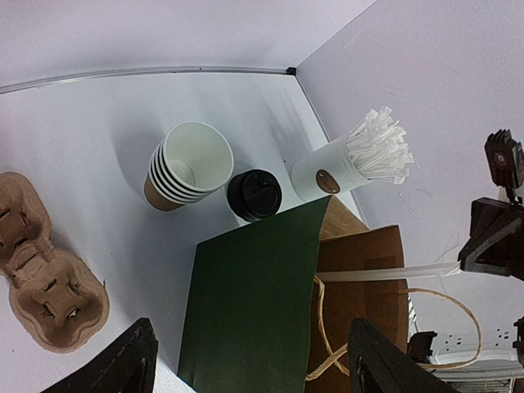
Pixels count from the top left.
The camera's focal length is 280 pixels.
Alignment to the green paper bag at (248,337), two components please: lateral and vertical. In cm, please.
left by 1, down by 12
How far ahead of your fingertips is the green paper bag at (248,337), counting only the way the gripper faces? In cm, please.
8
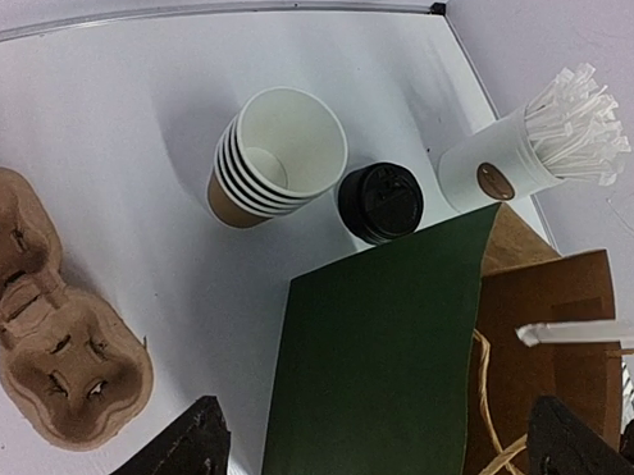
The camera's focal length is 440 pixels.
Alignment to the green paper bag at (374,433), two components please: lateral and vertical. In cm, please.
left by 0, down by 12
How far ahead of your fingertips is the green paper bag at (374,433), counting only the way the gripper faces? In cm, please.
8
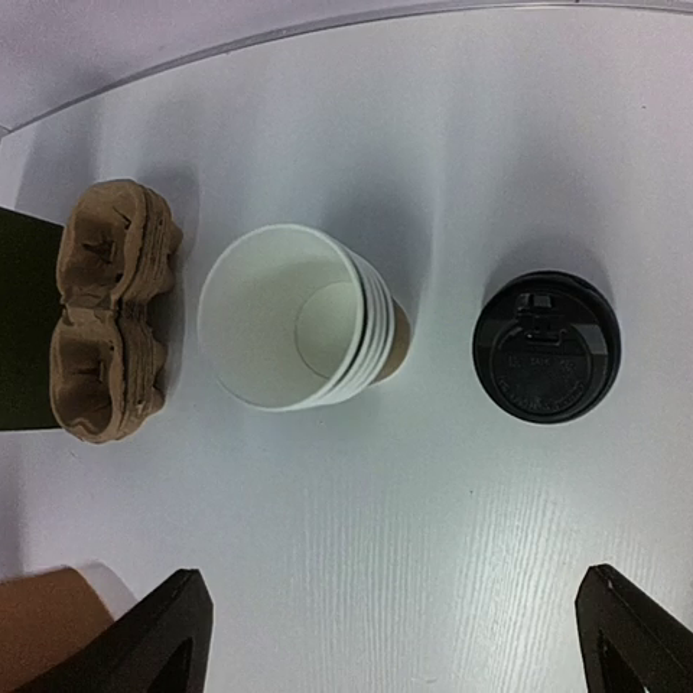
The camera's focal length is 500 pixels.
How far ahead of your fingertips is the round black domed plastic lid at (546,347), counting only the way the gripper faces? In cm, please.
19
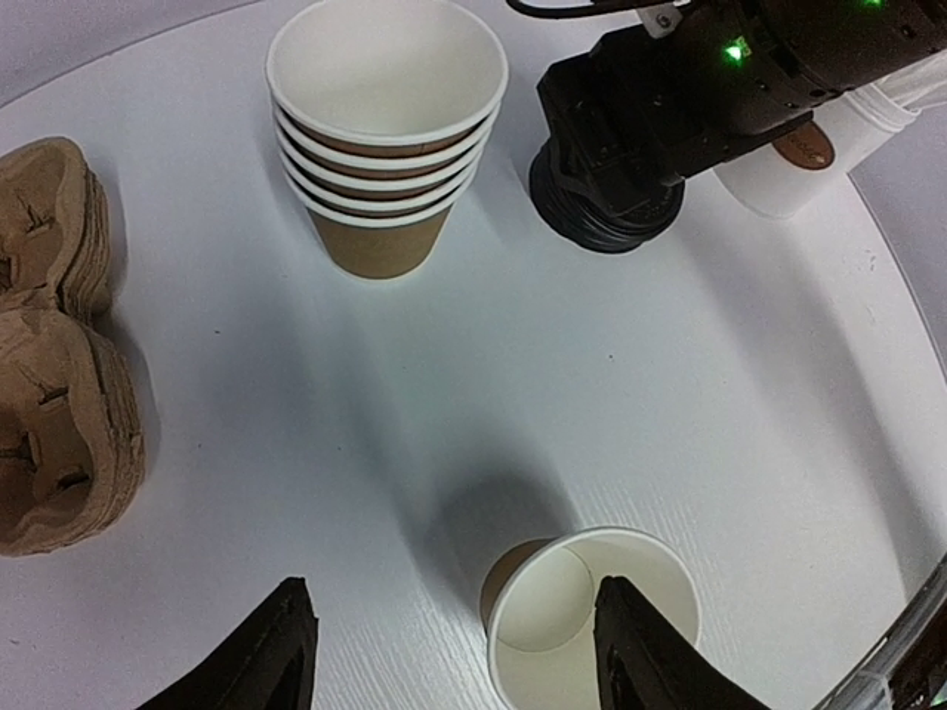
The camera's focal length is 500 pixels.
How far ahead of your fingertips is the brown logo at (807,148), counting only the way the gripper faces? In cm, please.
24
